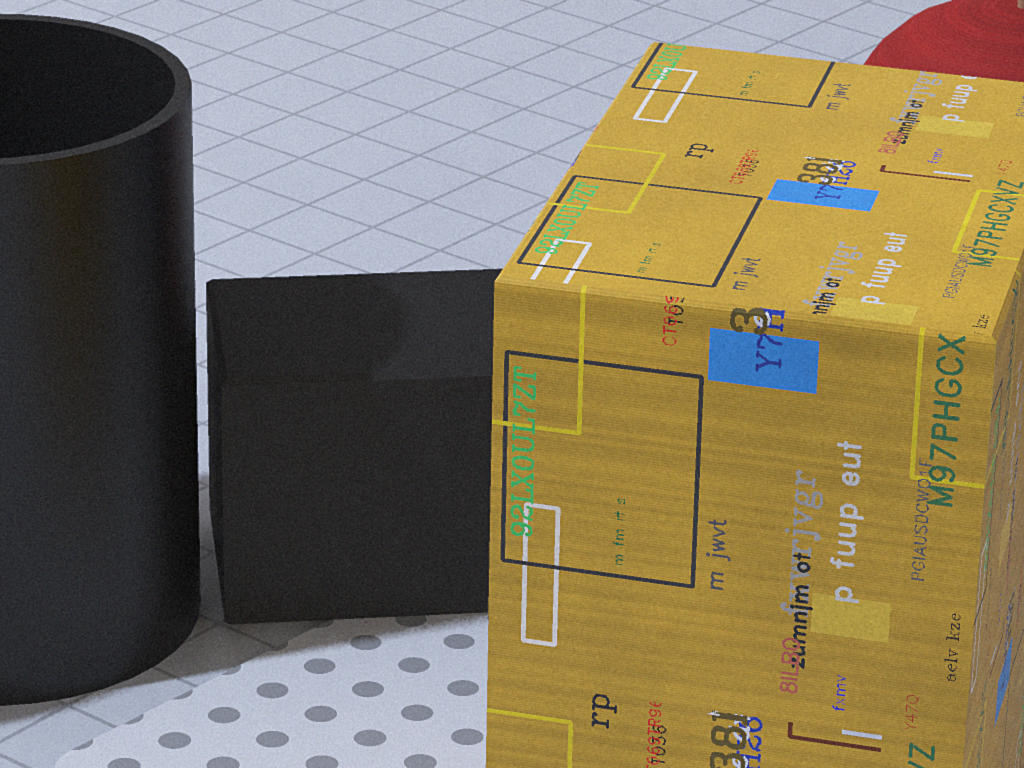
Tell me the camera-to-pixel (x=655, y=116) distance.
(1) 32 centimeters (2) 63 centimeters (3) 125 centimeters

(2)

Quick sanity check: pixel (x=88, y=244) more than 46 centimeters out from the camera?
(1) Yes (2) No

(1)

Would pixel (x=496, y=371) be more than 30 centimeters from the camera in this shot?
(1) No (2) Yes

(2)

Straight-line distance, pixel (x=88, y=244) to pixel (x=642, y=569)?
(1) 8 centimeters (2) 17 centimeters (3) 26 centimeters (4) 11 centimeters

(2)

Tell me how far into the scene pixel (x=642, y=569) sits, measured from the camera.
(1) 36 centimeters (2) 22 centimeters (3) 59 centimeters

(3)

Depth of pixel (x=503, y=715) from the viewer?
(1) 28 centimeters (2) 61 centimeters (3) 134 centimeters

(2)

